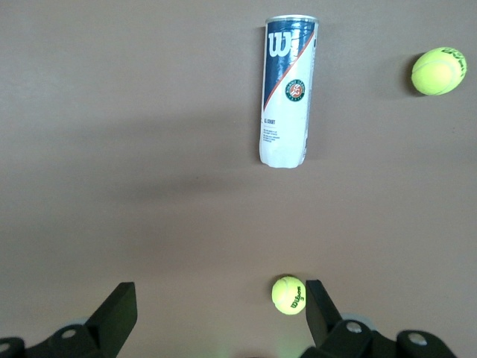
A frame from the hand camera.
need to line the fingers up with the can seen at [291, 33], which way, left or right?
right
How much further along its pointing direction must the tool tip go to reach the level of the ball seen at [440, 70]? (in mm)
263mm
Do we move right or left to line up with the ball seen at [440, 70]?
right
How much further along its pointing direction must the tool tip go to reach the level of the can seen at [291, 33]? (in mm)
244mm
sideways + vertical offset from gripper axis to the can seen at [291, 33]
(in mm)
right 81mm; up 227mm
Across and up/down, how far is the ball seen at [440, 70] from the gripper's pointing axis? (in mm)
right 298mm; up 186mm
